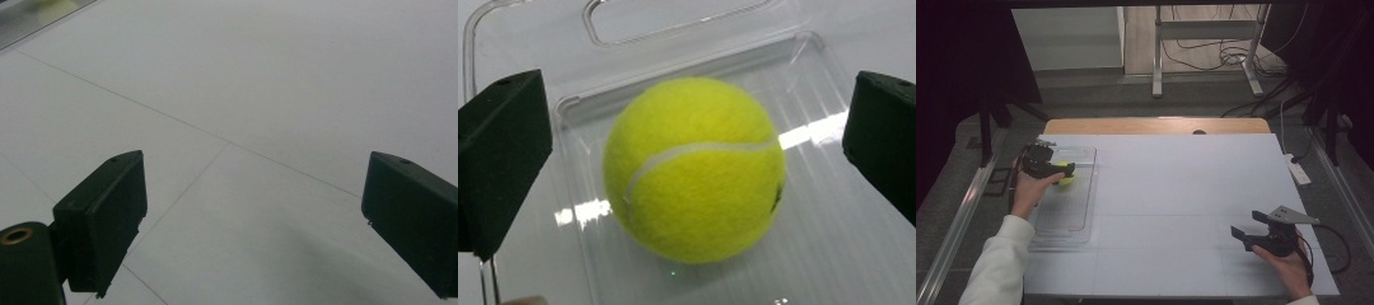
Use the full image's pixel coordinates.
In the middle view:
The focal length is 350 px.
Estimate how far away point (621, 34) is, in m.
0.20
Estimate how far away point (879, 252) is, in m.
0.15
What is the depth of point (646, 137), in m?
0.11
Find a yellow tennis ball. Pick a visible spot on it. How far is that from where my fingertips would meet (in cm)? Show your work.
Where the fingertips would meet: at (690, 103), depth ≈ 10.8 cm
Yellow tennis ball: at (693, 167), depth ≈ 10.2 cm
Ahead = object depth - fingertip depth = 10.2 - 10.8 = -0.6 cm
Right of the fingertips ≈ 0.1 cm
Down from the fingertips ≈ 1.9 cm
Distance = √(ahead² + right² + down²) = √((-0.6)² + 0.1² + 1.9²) = 2.0 cm
